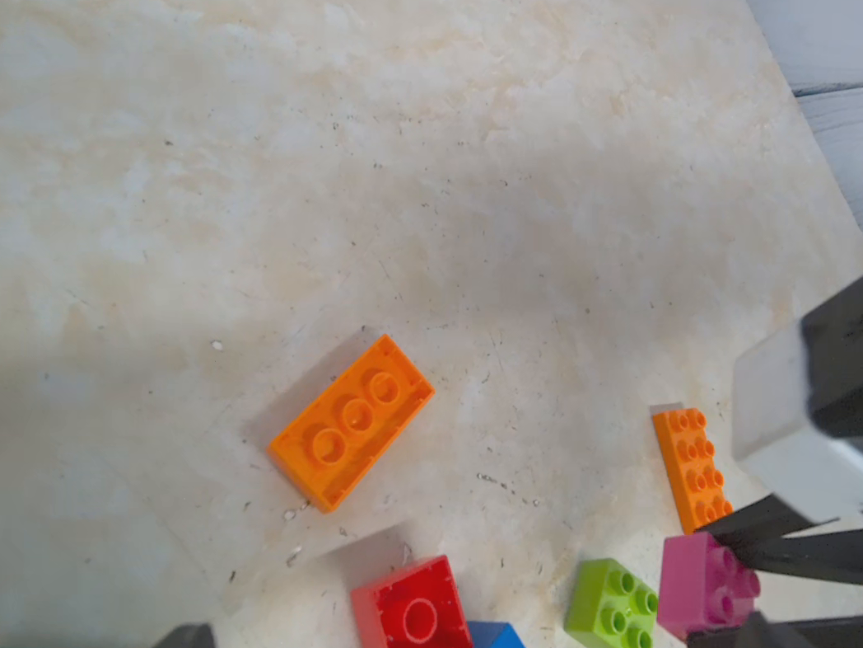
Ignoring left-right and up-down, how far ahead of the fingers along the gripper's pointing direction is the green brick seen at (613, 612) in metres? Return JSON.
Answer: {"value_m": 0.095}
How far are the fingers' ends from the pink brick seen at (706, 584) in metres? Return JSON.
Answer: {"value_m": 0.125}
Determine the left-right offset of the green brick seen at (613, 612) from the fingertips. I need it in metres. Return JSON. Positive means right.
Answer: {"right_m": 0.062}
